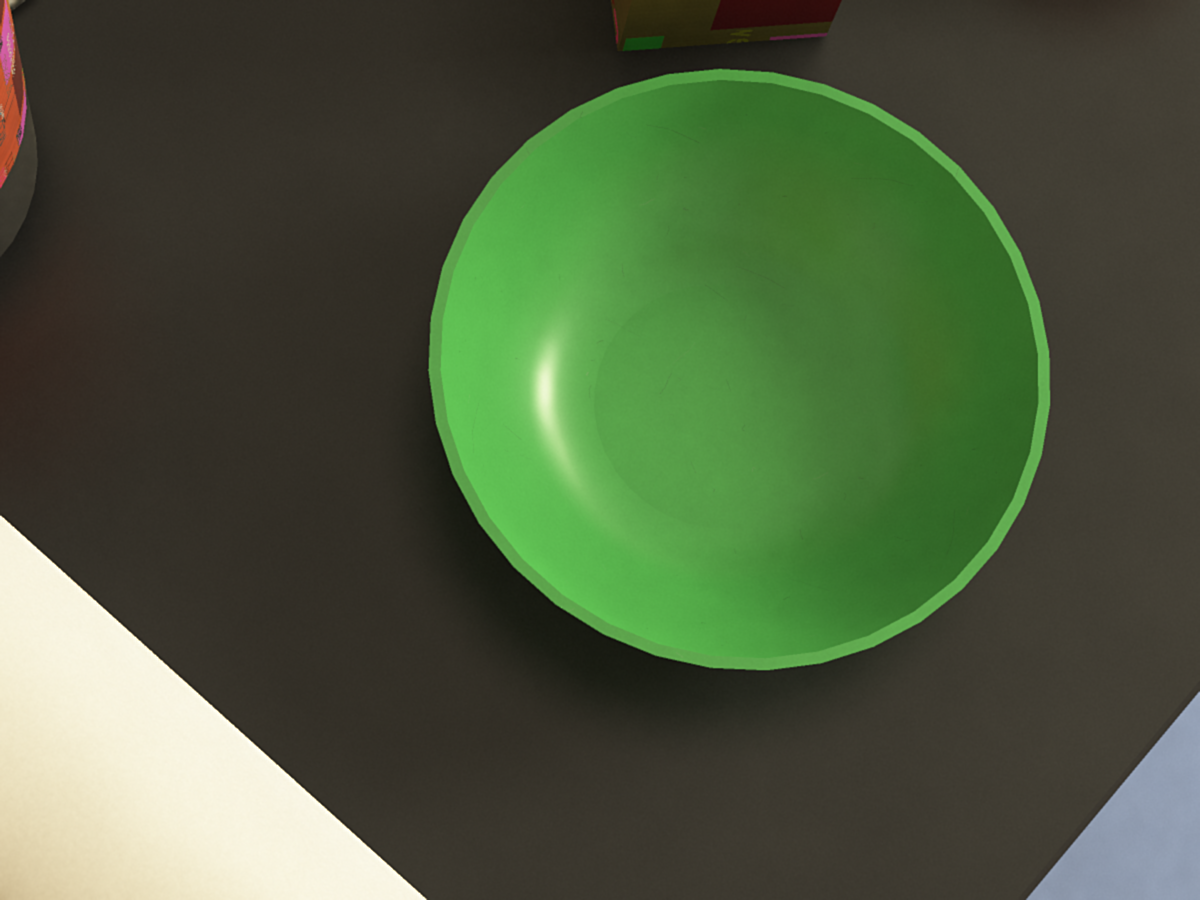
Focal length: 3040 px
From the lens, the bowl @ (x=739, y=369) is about 81.3 cm away.
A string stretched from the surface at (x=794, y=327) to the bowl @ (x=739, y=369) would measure 1.9 cm.
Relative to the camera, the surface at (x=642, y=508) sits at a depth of 80.0 cm.
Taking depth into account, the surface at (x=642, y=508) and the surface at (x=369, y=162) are 12.1 cm apart.
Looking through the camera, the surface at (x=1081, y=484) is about 81.9 cm away.
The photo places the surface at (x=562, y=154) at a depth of 79.0 cm.
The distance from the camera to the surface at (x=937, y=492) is 79.4 cm.
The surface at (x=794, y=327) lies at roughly 81.8 cm from the camera.
